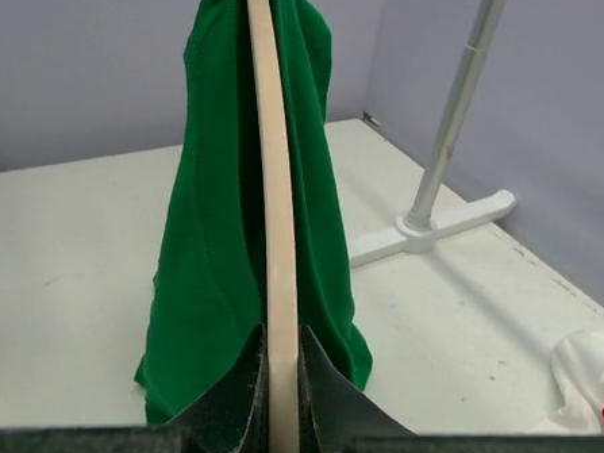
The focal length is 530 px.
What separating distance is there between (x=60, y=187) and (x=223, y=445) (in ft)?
2.420

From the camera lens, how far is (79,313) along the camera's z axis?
54.2cm

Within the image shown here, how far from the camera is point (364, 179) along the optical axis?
834mm

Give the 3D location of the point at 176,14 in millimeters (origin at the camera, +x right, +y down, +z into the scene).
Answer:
(-185, -310, 792)

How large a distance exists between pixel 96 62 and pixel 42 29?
0.269 feet

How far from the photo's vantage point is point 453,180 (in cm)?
88.4

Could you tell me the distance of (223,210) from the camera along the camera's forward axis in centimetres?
22.8

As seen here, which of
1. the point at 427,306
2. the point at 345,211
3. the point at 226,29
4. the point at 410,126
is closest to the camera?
the point at 226,29

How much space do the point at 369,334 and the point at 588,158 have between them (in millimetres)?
366

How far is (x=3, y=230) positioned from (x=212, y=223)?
1.705ft

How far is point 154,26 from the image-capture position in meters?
0.786

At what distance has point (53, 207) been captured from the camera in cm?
68.7

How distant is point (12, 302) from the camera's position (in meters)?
0.544

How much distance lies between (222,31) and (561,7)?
616 millimetres

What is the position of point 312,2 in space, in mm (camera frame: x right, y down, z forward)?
(17, -366, 890)

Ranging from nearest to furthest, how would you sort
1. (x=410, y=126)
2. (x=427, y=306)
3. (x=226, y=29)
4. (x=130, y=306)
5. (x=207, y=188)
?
(x=226, y=29)
(x=207, y=188)
(x=130, y=306)
(x=427, y=306)
(x=410, y=126)

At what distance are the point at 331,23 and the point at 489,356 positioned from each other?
0.625 metres

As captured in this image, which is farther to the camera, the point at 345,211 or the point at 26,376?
the point at 345,211

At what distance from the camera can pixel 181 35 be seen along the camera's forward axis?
32.00 inches

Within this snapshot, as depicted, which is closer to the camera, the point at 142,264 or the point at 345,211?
the point at 142,264

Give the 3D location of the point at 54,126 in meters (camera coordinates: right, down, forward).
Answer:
(-0.370, -0.149, 0.792)

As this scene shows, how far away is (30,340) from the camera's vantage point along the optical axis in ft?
1.660
